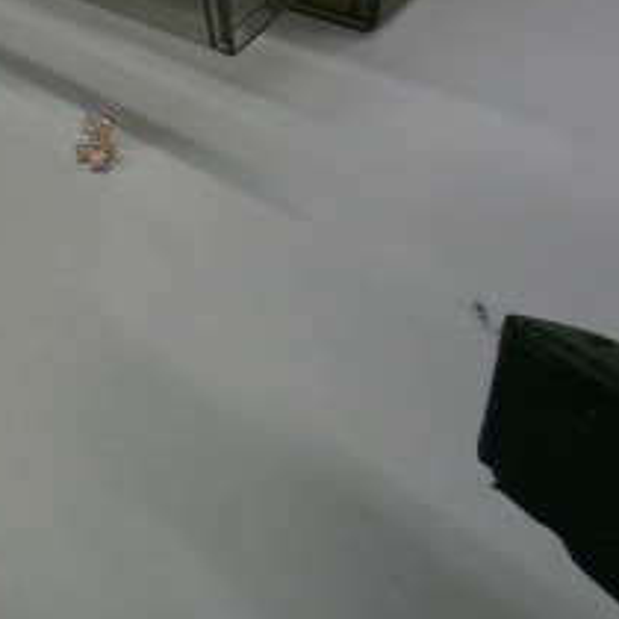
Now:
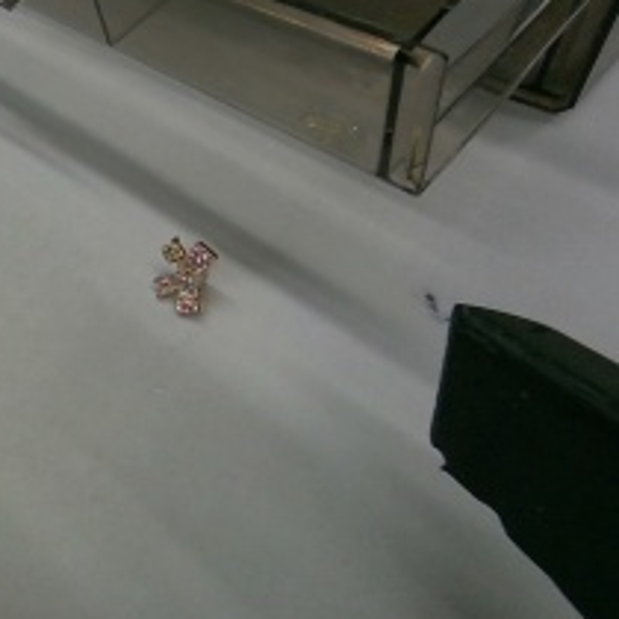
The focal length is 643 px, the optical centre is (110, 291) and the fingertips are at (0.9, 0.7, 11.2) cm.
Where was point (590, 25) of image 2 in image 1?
out of view
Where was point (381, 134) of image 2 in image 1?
[204, 12]
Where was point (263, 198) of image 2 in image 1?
[158, 96]
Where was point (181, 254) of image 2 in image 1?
[92, 126]
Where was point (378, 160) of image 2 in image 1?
[208, 35]
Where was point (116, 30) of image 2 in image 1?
out of view
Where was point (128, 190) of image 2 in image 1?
[60, 95]
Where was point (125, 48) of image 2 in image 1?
out of view
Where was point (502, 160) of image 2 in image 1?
[327, 63]
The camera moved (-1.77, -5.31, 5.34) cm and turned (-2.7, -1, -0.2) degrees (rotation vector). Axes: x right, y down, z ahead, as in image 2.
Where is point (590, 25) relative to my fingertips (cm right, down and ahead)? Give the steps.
In image 1: out of view, so can't triangulate
Depth by eye ≈ 13.2 cm
Right of the camera ≈ 10.0 cm
Down from the camera ≈ -5.5 cm
Offset = (right, down, depth) − fingertips = (10.0, -5.5, 13.2) − (0.9, 0.7, 11.2) = (9.1, -6.2, 2.0) cm
Between the fingers? no
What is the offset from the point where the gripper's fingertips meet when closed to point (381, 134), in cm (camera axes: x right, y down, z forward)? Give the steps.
In image 1: (204, 12)
Lens distortion: small
Corrected for the turn = (204, 12) rotated by (2.7, 1, 0.2) degrees = (219, -25)
Disparity in x = 219 − 381 = -162 px
Pixels from centre = 219 − 110 = 109 px
Depth = (focal length × move right − pixels from centre × move ahead) / disparity = (643 × (-1.77) − 109 × 5.34) / (-162) = (-1138.11 − 582.06) / (-162) = -1720.17 / (-162) = 10.6 cm
Right of the camera = (x − centre x) × depth / focal length = (381 − 110) × 10.6 / 643 = 4.5 cm
Down from the camera = (y − centre y) × depth / focal length = (134 − 291) × 10.6 / 643 = -2.6 cm
Offset = (right, down, depth) − fingertips = (4.5, -2.6, 10.6) − (0.9, 0.7, 11.2) = (3.6, -3.3, -0.6) cm
Between the fingers? no
